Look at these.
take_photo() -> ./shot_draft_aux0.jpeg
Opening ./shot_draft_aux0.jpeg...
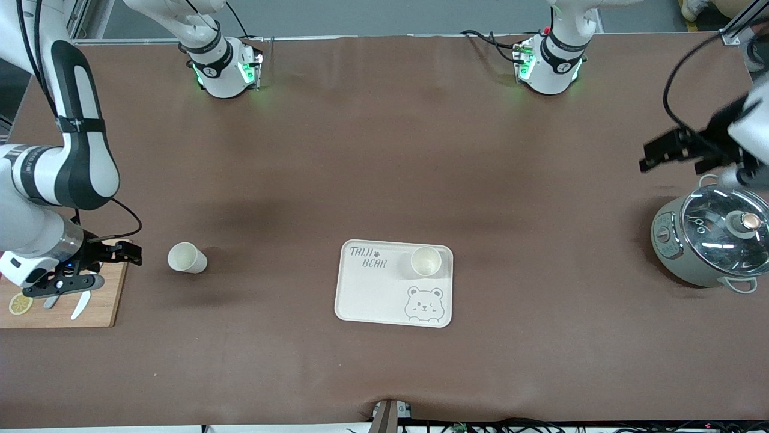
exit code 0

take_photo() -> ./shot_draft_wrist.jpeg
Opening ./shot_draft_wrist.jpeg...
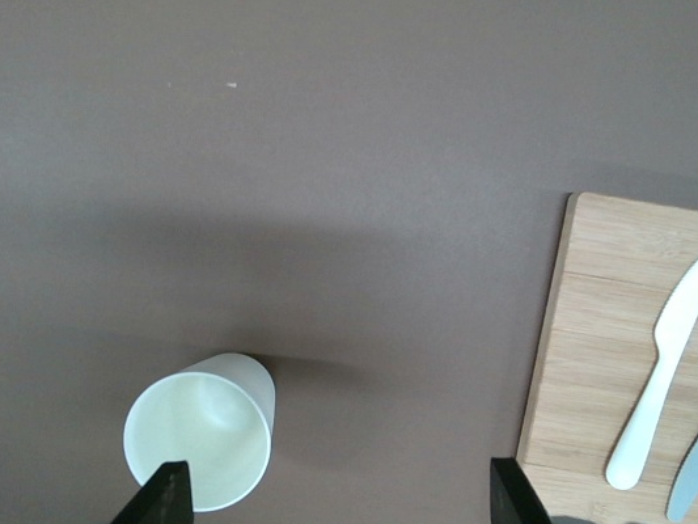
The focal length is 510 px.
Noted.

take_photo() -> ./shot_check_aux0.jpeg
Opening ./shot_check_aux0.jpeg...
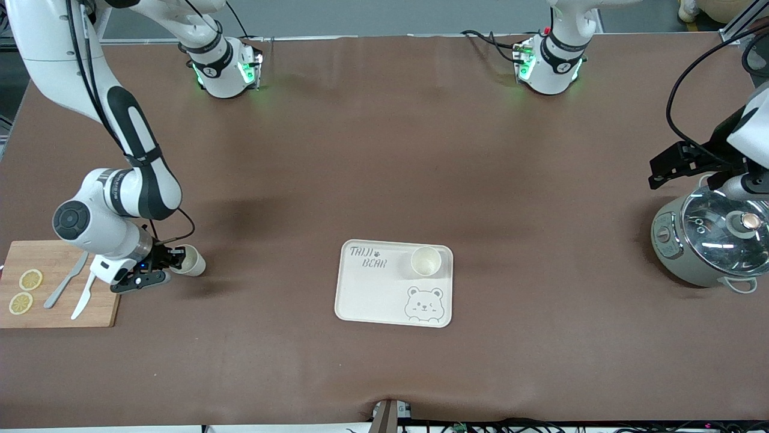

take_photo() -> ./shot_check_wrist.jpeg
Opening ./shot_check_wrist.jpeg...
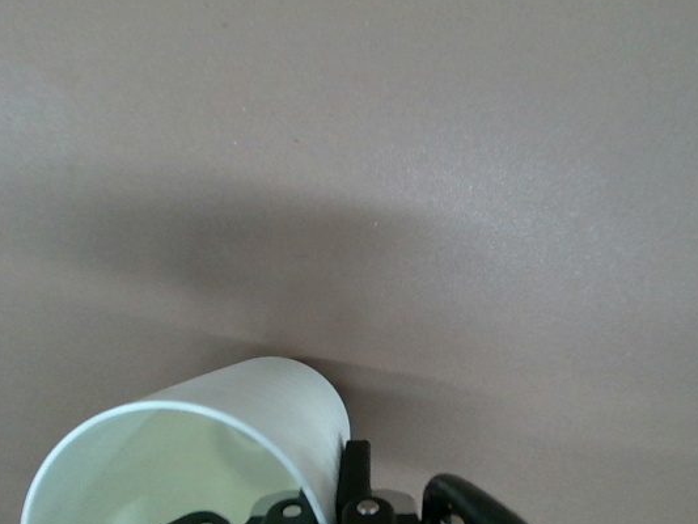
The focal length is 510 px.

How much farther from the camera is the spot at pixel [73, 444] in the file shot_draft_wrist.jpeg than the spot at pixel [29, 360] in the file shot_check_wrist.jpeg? 14.2 cm
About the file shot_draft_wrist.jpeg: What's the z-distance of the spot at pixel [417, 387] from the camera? about 33.9 cm
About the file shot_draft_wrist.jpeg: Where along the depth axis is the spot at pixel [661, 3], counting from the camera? about 32.0 cm
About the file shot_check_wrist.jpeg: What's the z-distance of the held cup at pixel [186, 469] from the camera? about 17.5 cm
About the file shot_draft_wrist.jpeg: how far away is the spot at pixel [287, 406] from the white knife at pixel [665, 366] about 25.3 cm
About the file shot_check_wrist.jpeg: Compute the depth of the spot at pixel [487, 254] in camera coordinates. about 18.9 cm
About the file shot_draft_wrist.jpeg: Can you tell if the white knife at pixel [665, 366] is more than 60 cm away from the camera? no
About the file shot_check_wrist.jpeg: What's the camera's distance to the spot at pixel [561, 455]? about 19.2 cm
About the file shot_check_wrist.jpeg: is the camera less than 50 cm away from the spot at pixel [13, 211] yes
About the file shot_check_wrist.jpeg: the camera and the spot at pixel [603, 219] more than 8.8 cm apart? yes
